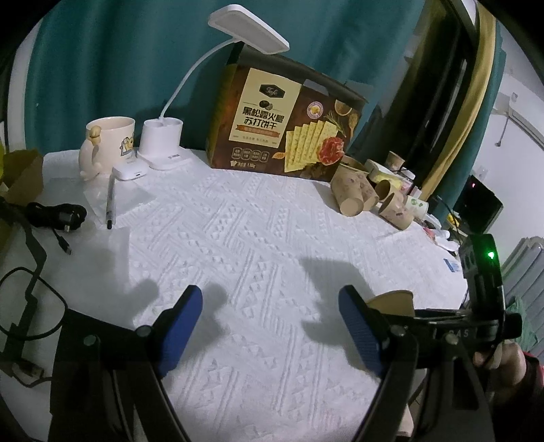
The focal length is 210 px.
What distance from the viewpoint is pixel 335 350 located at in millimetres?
191

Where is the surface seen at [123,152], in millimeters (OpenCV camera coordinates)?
(-253, -138, 279)

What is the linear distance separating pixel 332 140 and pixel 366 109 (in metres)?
0.209

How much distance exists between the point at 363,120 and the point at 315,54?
0.827 ft

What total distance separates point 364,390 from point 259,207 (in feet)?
1.001

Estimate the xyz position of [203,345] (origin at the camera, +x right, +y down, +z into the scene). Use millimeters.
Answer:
(-57, 98, 156)

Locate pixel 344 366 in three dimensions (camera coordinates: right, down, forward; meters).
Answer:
(0.079, 0.142, 0.177)

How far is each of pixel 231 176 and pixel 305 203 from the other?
15.6 centimetres

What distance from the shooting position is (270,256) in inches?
10.58

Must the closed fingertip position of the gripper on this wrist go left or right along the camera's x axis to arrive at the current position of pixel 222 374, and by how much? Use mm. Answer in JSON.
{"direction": "left", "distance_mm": 39}

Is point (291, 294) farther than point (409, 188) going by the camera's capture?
No

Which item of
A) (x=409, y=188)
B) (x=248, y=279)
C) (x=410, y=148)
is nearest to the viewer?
(x=248, y=279)

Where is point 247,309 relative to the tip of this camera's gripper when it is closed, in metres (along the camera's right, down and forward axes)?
(-0.022, 0.043, 0.069)

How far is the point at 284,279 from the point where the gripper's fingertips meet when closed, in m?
0.119

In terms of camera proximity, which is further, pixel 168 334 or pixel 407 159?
pixel 407 159

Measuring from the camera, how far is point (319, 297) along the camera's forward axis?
0.242 m

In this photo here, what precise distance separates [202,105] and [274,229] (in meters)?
0.351

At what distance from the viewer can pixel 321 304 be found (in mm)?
234

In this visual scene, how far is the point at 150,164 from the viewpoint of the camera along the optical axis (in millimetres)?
327

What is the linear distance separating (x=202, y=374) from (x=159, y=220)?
0.634ft

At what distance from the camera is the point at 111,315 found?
0.137 m

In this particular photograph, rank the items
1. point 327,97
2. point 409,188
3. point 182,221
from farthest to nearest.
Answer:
point 409,188 > point 327,97 > point 182,221

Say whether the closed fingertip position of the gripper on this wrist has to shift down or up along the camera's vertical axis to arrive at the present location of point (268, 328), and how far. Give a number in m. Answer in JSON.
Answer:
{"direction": "down", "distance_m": 0.060}

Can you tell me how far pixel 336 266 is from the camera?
29.7 cm

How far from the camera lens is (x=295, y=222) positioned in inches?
13.78

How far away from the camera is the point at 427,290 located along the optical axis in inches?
12.93

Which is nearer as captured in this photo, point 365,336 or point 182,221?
point 365,336
